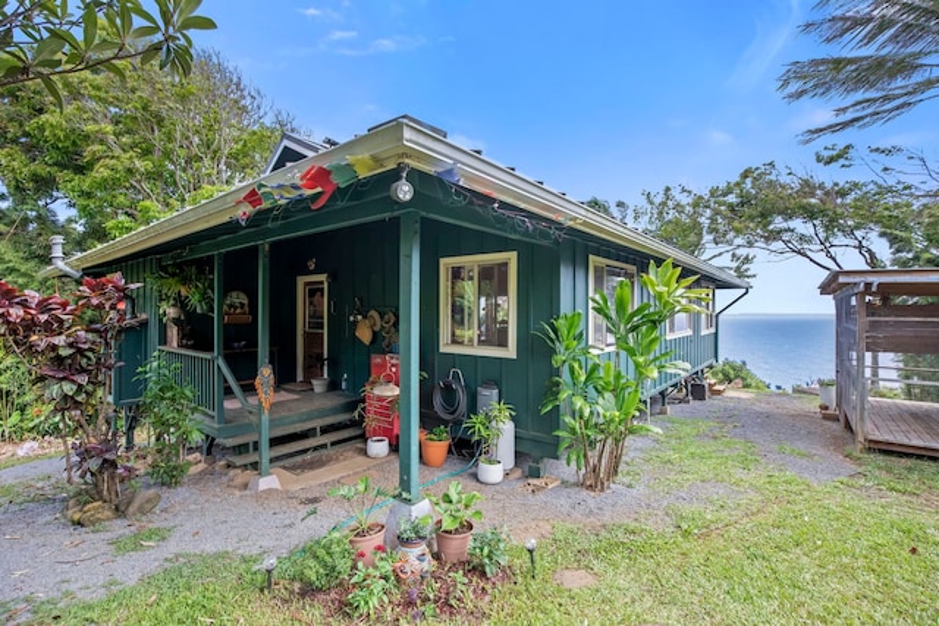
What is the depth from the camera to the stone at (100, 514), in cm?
359.4
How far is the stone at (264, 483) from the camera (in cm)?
419.1
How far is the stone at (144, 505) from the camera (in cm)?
375.4
